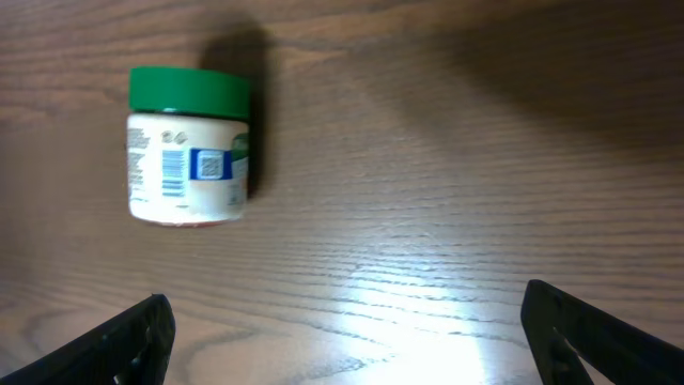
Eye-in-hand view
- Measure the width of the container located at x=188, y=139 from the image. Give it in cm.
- 6.3 cm.
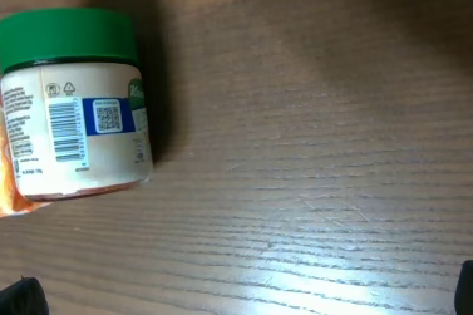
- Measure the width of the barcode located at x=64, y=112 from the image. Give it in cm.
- 1.4 cm.
